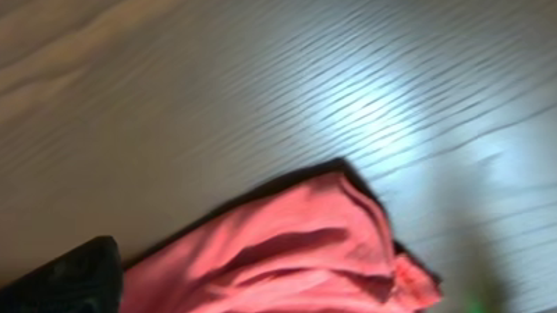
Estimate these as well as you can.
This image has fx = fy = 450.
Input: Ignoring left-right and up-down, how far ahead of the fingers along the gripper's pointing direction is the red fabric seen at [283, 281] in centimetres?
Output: About 18.4 centimetres.
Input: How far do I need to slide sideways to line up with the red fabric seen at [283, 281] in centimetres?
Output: Left 4.4 centimetres.
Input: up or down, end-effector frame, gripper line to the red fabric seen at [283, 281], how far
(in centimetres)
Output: Down 19.4 centimetres.
